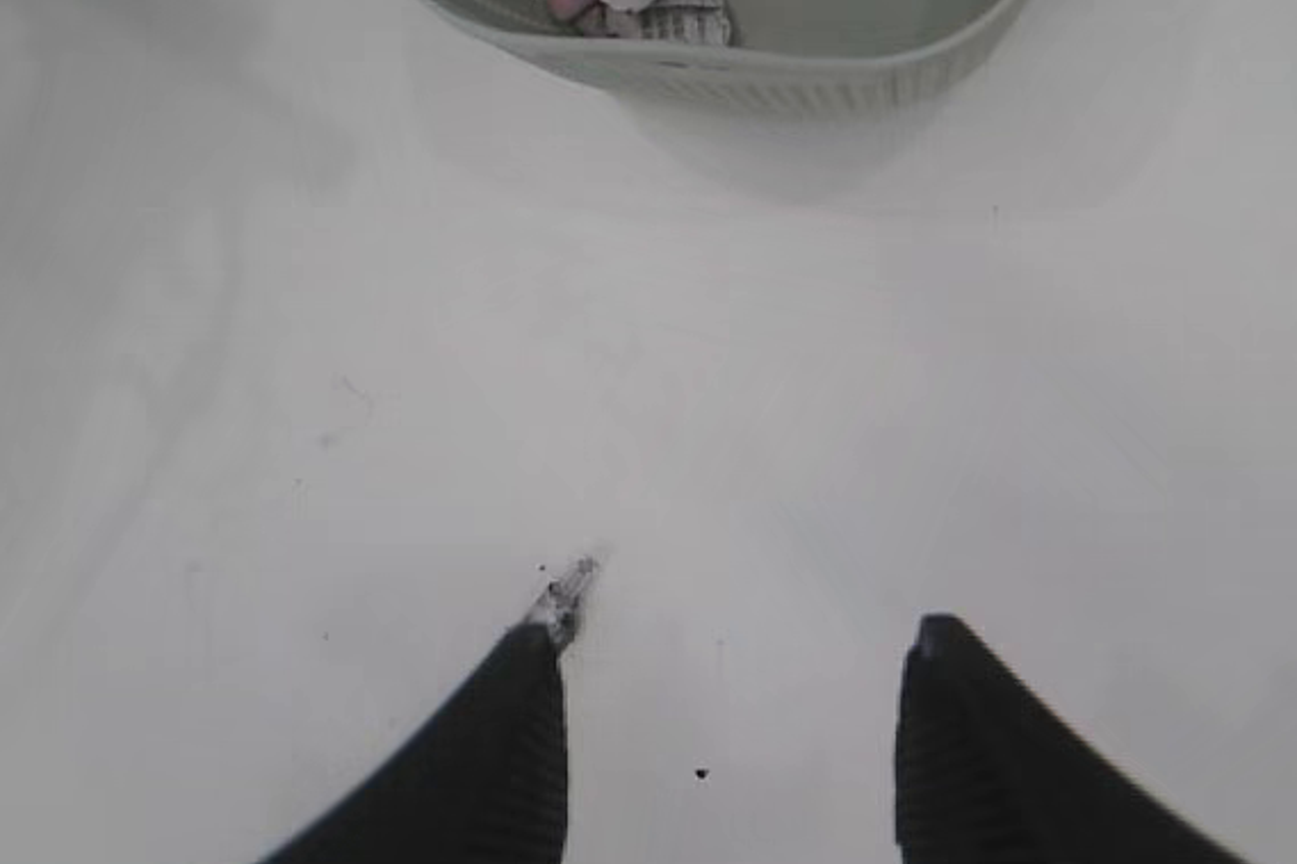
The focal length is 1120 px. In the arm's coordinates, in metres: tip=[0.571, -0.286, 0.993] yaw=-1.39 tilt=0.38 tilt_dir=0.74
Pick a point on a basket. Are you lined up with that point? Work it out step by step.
Basket: pixel (862, 10)
Spot straight below the gripper: (858, 432)
Error right in the image ≈ 0.000 m
Error up in the image ≈ 0.120 m
Image right, in the arm's axes = (cos(yaw), sin(yaw)) = (cos(-1.39), sin(-1.39)) = (0.180, -0.984)
Image up, in the arm's axes = (-sin(yaw), cos(yaw)) = (0.984, 0.180)
Move = error right · image right + error up · image up = 0.000 · (0.180, -0.984) + 0.120 · (0.984, 0.180) = (0.118, 0.022) m
Target = tip + move = (0.571, -0.286) + (0.118, 0.022) = (0.689, -0.264) m
Distance to move = √(0.118² + 0.022²) = 0.120 m
Lined up (within 0.02 m)? 0.120 ≥ 0.02, so no
